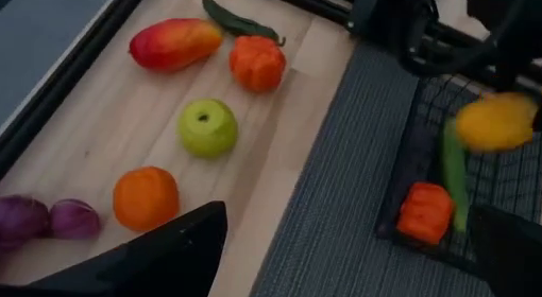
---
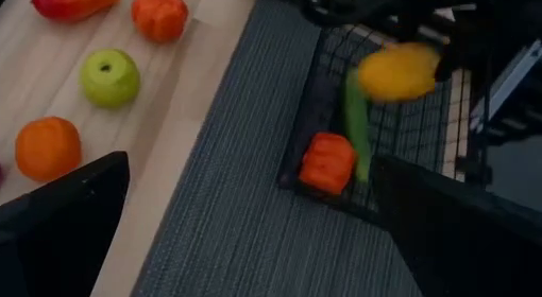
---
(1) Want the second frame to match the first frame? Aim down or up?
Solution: Up.
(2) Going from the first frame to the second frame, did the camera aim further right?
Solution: Yes.
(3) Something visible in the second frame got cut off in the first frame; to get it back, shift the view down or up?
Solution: Down.
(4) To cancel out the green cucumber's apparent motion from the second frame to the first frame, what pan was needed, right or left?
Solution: Right.
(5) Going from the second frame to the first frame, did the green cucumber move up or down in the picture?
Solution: Down.
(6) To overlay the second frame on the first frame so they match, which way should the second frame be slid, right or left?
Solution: Right.
